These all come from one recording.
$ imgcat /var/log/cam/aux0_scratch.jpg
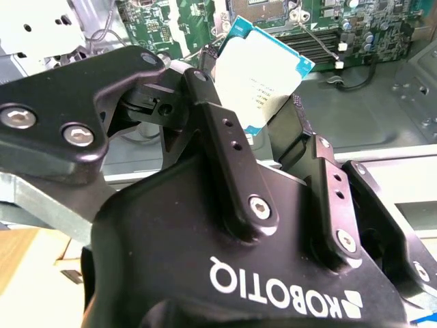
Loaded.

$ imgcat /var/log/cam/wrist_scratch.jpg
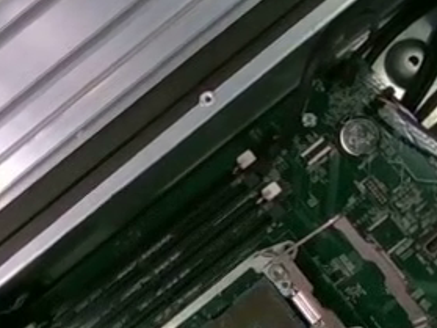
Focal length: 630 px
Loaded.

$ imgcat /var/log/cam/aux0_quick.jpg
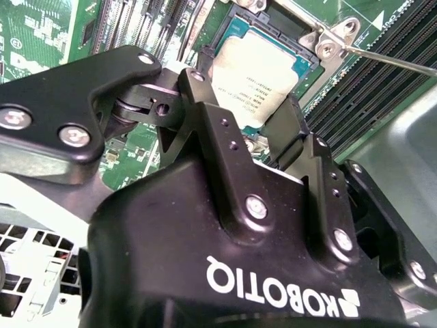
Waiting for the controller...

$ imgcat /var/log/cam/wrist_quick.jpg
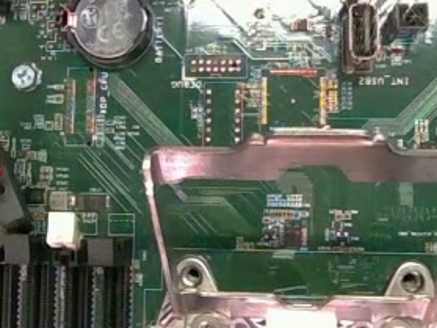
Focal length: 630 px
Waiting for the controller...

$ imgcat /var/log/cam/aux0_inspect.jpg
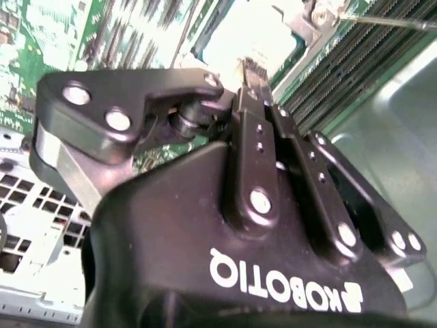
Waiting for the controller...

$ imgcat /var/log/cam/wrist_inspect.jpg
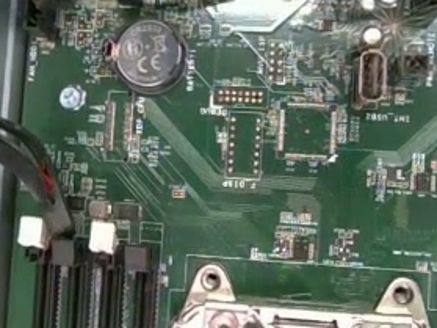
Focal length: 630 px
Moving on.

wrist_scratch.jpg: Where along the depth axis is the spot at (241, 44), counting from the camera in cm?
Roughly 19.1 centimetres.
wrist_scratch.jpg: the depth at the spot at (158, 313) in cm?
Roughly 33.2 centimetres.
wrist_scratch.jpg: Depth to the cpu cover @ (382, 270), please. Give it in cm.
Roughly 32.7 centimetres.
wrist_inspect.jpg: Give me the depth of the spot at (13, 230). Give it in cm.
Roughly 19.2 centimetres.
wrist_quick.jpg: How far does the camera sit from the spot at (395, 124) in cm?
Roughly 16.0 centimetres.
